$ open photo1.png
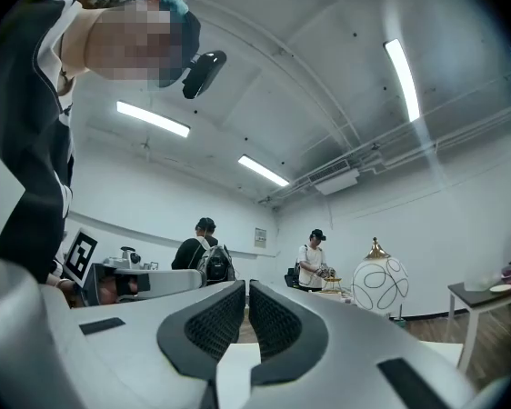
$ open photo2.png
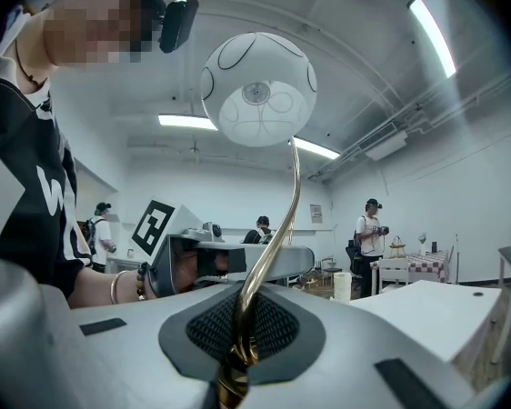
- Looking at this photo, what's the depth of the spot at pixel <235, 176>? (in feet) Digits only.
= 11.2
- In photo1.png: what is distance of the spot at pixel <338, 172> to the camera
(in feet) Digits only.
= 8.6
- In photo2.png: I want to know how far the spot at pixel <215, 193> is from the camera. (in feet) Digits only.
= 10.3
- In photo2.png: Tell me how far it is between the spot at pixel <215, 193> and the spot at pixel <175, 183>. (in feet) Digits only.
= 3.2
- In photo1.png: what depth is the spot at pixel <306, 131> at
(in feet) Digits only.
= 8.1
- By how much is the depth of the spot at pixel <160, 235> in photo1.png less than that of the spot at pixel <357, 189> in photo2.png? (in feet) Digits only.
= 3.0
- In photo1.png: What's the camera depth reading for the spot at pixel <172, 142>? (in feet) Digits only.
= 8.4
